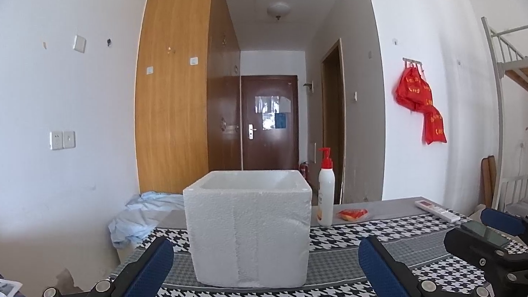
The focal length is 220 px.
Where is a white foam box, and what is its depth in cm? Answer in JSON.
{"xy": [248, 221], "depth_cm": 29.6}
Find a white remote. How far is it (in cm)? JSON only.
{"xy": [424, 204], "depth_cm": 58.9}
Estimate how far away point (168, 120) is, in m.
1.466
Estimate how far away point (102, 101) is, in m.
1.035
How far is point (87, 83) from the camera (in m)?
0.877
